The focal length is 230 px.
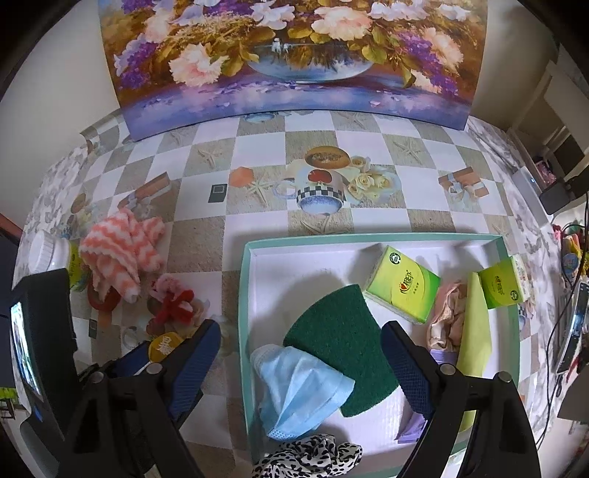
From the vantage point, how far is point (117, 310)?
0.658 feet

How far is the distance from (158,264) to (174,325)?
0.217 ft

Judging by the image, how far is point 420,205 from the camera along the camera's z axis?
234 mm

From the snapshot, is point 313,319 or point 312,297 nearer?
point 313,319

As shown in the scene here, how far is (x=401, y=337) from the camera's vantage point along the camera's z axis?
0.294 ft

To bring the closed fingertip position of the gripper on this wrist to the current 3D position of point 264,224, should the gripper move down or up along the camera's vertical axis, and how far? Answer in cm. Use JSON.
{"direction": "up", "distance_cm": 7.2}

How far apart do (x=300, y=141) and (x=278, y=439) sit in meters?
0.32

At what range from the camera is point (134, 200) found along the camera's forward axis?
24.5 centimetres

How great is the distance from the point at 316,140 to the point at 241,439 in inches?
13.87

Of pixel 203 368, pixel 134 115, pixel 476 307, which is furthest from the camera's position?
pixel 134 115

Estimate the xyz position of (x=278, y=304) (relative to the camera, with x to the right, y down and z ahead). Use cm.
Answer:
(-1.8, 4.1, 20.1)

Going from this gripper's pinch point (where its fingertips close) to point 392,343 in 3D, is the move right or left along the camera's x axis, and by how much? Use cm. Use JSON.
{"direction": "right", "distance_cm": 4.3}

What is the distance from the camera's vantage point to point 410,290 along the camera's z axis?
17.8 cm

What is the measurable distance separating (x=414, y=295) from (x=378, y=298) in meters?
0.03

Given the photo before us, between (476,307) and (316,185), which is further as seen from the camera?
(316,185)

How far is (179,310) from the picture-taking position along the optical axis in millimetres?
187

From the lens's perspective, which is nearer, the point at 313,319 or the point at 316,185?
the point at 313,319

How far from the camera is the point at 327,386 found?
136 mm

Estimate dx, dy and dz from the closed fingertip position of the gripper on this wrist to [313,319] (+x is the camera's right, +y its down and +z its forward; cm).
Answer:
(1.1, 0.9, 3.8)

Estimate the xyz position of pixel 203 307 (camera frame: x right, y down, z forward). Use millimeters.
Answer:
(-92, 47, 204)

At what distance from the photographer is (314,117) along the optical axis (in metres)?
0.28

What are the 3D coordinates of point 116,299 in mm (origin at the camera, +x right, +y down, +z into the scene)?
(-215, 47, 200)

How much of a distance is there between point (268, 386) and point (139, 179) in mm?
318

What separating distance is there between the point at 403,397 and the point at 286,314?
142 millimetres

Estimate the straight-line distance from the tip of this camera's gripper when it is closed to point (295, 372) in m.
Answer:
0.04

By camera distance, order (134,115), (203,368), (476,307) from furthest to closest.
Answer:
(134,115)
(476,307)
(203,368)

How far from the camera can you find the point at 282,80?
24.3 centimetres
